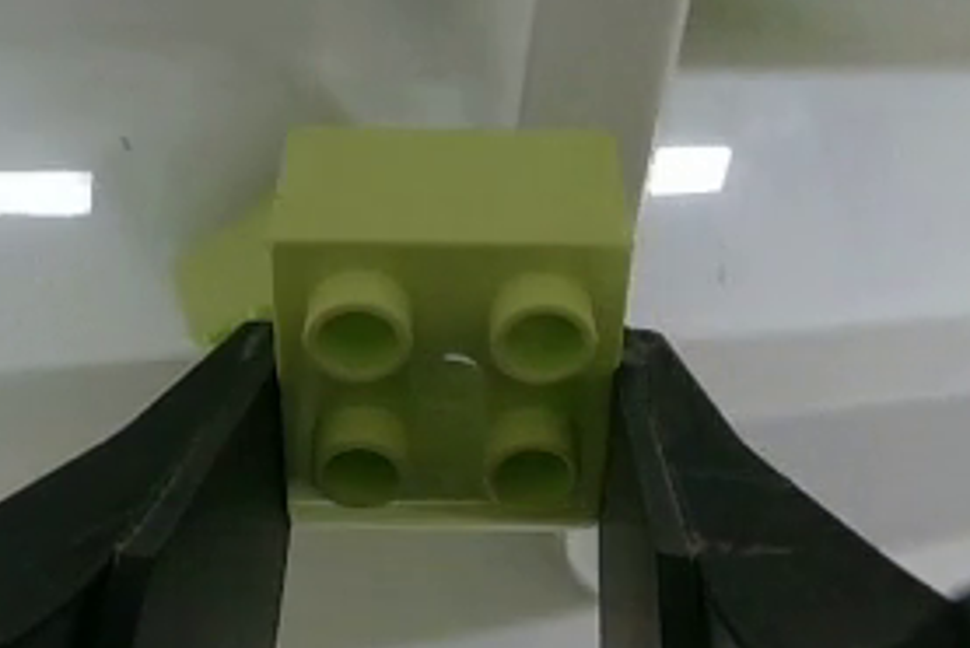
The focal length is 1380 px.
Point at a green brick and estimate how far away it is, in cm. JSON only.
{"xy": [449, 264], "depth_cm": 12.0}
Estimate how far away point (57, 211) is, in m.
0.18
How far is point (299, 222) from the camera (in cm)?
12.0
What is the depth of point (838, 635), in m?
0.07
